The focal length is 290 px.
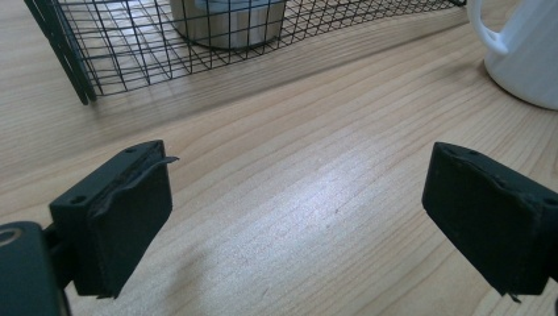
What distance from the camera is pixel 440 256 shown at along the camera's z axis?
0.129 meters

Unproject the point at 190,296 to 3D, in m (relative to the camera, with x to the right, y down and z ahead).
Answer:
(-0.034, 0.054, 0.109)

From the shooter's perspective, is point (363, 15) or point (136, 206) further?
point (363, 15)

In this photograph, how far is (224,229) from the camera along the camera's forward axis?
12.6 cm

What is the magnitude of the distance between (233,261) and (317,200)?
0.160ft

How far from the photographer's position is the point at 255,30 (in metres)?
0.200

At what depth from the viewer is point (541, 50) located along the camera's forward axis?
0.183 metres

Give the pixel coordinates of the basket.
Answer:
(104, 59)

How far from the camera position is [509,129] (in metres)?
0.187

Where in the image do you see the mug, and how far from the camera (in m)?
[525,59], 0.192 m

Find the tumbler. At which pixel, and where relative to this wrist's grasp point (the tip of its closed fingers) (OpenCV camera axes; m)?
(227, 23), offset (-0.044, -0.095, 0.075)

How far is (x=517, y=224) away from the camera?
0.062m

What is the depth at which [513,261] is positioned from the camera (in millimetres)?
64

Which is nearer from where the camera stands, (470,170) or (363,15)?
(470,170)

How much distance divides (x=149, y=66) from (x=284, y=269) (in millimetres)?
155

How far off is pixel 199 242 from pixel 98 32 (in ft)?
0.593

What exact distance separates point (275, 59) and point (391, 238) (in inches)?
5.68

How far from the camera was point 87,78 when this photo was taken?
0.154 meters

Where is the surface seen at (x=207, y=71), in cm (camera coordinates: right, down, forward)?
(-4.7, -5.8, 19.2)

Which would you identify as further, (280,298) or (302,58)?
(302,58)
